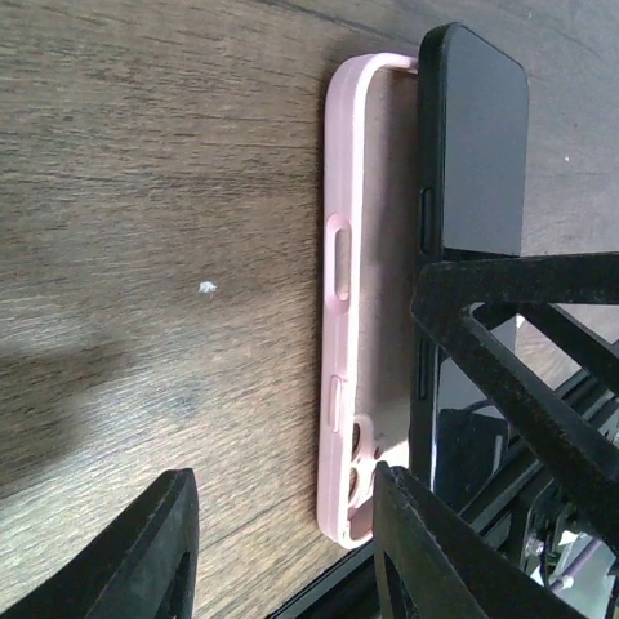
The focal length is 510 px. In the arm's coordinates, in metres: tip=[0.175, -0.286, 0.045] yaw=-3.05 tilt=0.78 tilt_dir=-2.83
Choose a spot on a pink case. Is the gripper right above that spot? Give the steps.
Pink case: pixel (344, 463)
Where the gripper would land: (175, 428)
Error right in the picture ≈ 0.051 m
Error up in the picture ≈ -0.027 m
Picture right, in the arm's axes = (cos(yaw), sin(yaw)) = (cos(-3.05), sin(-3.05)) = (-0.996, -0.091)
Picture up, in the arm's axes = (-sin(yaw), cos(yaw)) = (0.091, -0.996)
Move = error right × picture right + error up × picture up = 0.051 × (-0.996, -0.091) + (-0.027) × (0.091, -0.996) = (-0.053, 0.022) m
Target = tip + move = (0.175, -0.286) + (-0.053, 0.022) = (0.122, -0.264) m
Distance to move = √((-0.053)² + 0.022²) = 0.057 m
Lined up (within 0.02 m)? 0.057 ≥ 0.02, so no
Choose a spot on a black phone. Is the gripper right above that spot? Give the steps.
Black phone: pixel (473, 90)
Where the gripper would land: (175, 428)
Error right in the picture ≈ 0.090 m
Error up in the picture ≈ 0.081 m
Picture right, in the arm's axes = (cos(yaw), sin(yaw)) = (cos(-3.05), sin(-3.05)) = (-0.996, -0.091)
Picture up, in the arm's axes = (-sin(yaw), cos(yaw)) = (0.091, -0.996)
Move = error right × picture right + error up × picture up = 0.090 × (-0.996, -0.091) + 0.081 × (0.091, -0.996) = (-0.082, -0.089) m
Target = tip + move = (0.175, -0.286) + (-0.082, -0.089) = (0.093, -0.375) m
Distance to move = √((-0.082)² + (-0.089)²) = 0.121 m
Lined up (within 0.02 m)? 0.121 ≥ 0.02, so no
